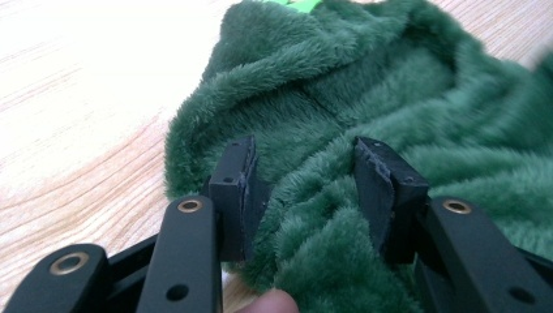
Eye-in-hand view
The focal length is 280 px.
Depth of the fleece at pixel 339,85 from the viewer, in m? Approx. 0.114 metres.
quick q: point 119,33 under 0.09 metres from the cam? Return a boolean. False
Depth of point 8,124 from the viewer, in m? Approx. 0.126 metres.
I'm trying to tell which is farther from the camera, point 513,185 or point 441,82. Point 441,82.
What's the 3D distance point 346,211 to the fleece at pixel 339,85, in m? Approx. 0.054 metres.
